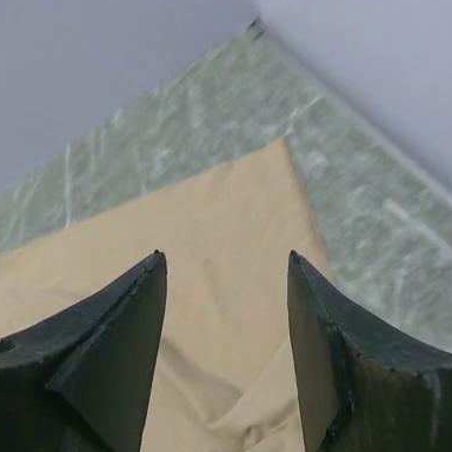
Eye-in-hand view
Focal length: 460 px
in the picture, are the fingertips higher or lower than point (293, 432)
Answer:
higher
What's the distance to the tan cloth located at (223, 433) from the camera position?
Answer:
40.8 cm
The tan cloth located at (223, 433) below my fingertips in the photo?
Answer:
yes
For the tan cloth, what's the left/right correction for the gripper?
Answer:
1.1 cm left
